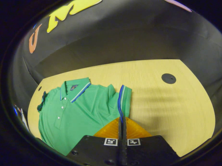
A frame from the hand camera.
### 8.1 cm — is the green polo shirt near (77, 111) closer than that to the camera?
nope

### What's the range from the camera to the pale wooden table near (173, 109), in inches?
about 5.2 in

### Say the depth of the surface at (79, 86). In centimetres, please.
about 29.2 cm

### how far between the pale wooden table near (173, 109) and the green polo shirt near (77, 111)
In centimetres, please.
about 26.7 cm

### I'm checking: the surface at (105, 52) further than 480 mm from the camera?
nope

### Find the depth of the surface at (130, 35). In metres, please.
about 0.223 m

